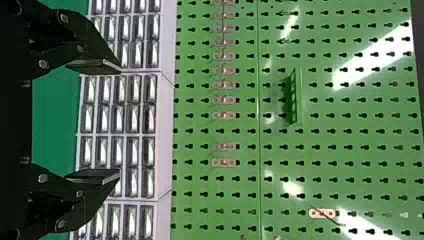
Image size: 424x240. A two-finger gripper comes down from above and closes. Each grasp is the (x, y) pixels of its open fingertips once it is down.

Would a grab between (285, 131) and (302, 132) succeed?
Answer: No

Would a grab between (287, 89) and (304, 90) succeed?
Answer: Yes

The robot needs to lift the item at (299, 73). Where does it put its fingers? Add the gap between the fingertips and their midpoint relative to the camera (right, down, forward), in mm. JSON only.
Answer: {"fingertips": [[286, 102], [306, 104]], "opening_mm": 60, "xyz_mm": [249, -55, 646]}

